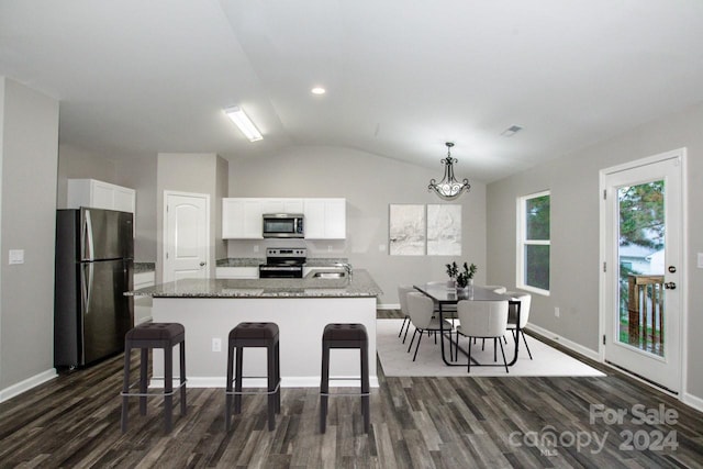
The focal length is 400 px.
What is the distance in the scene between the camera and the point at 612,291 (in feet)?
13.1

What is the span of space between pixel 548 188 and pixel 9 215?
5671 mm

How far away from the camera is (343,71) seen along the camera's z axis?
12.3 ft

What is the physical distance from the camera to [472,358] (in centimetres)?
427

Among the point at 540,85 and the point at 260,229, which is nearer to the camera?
the point at 540,85

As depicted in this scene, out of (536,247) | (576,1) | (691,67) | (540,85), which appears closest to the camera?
(576,1)

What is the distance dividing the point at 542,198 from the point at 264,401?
4.51 meters

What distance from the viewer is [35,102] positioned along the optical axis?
11.1 feet

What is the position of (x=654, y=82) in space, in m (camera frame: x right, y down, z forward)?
(2.16, -1.08, 2.85)

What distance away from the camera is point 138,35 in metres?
2.81

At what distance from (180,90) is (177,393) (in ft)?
9.12

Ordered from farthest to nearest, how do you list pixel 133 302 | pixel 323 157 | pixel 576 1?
pixel 323 157, pixel 133 302, pixel 576 1

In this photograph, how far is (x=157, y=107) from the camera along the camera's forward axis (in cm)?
418

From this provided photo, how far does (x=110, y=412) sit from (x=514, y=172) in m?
5.74

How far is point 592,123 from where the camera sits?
3.73 meters

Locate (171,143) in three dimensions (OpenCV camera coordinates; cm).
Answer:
(-246, -125, 547)

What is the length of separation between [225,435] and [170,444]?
1.06 ft

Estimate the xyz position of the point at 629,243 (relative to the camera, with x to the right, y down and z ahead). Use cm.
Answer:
(264, 8, 378)

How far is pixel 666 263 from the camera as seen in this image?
336cm

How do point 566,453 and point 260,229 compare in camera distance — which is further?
point 260,229

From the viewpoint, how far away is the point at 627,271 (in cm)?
382

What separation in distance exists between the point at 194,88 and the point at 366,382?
3.13m

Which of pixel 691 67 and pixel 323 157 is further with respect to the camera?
pixel 323 157
